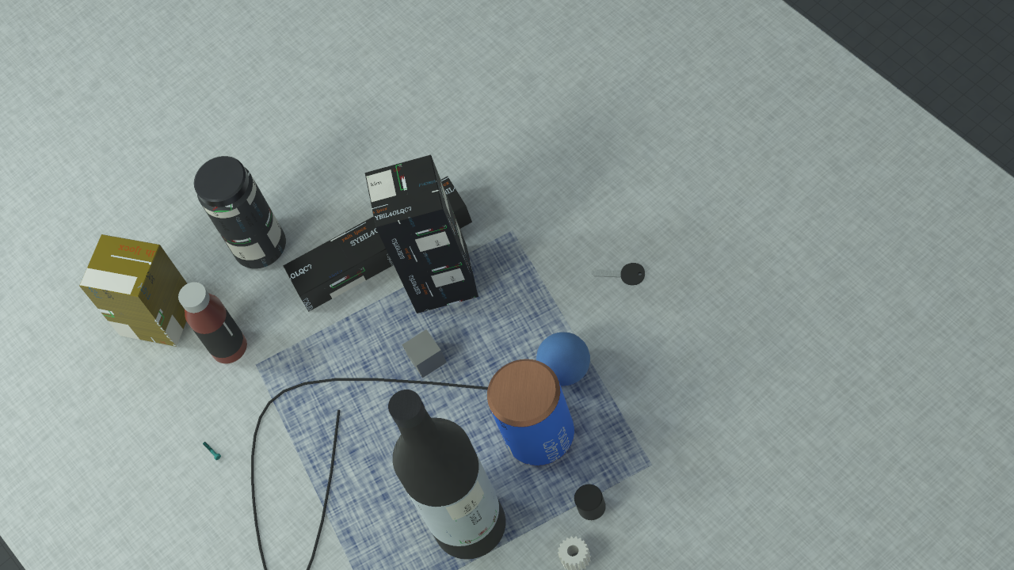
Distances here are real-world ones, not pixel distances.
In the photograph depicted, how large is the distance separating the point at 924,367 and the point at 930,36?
1.417m

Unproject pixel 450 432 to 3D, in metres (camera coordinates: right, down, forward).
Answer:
(-0.052, 0.136, 1.622)

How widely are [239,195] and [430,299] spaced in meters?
0.234

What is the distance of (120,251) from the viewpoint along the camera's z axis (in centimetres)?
189.5

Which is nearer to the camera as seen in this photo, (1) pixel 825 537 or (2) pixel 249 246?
(1) pixel 825 537

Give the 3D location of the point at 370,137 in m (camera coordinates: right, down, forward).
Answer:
(-0.160, -0.173, 2.059)

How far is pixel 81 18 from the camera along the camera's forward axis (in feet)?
7.289

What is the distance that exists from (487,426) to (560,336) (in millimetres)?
125

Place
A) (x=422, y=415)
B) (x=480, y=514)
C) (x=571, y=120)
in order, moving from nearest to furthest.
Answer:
(x=422, y=415) < (x=480, y=514) < (x=571, y=120)

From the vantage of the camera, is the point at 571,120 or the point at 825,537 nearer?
the point at 825,537

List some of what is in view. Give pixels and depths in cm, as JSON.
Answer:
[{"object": "can", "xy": [531, 412], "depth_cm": 173.5}, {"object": "box", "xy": [421, 233], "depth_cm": 179.7}]

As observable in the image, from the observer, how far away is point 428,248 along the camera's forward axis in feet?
5.988

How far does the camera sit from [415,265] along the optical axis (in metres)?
1.848

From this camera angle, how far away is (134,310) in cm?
190.5

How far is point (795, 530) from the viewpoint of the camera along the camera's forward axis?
68.78 inches

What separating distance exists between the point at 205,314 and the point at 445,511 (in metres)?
0.371

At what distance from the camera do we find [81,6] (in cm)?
223.1

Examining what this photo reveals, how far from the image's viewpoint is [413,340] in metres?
1.886
